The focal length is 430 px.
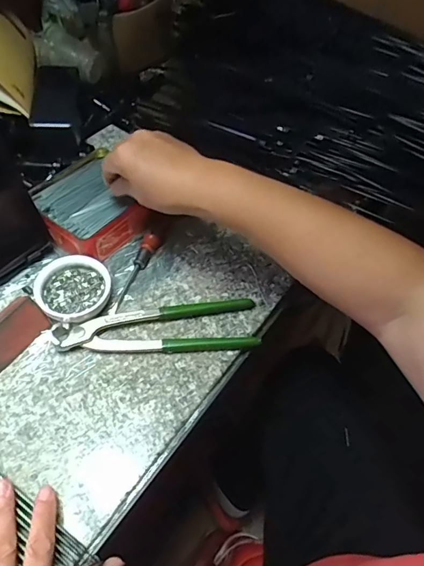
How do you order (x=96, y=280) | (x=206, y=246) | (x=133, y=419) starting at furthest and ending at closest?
(x=206, y=246) → (x=96, y=280) → (x=133, y=419)

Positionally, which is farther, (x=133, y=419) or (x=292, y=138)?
(x=292, y=138)

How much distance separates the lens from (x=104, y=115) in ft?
2.092

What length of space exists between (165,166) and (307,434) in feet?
1.375

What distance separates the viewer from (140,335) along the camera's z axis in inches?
17.06

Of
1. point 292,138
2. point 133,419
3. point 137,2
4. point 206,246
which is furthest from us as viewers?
point 137,2

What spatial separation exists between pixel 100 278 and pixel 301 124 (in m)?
0.362

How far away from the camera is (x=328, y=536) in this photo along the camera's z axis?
0.478m

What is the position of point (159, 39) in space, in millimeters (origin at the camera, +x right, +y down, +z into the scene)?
(-93, -427, 752)

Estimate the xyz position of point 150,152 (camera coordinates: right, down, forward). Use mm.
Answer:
(-55, -116, 381)

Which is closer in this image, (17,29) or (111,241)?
(111,241)

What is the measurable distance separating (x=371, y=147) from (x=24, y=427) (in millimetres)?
527

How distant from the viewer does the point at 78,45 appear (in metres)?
0.642

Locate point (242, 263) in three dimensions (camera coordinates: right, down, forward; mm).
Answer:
(35, -23, 499)

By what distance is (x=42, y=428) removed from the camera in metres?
0.373

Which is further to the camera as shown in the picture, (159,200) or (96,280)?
(96,280)

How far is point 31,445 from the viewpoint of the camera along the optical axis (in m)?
0.364

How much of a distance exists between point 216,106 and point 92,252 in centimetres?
33.6

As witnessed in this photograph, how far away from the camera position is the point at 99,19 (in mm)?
625

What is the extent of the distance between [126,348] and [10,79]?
381mm

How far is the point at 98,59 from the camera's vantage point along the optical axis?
65.9cm

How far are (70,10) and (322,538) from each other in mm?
785

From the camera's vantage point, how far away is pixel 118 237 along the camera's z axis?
478 mm
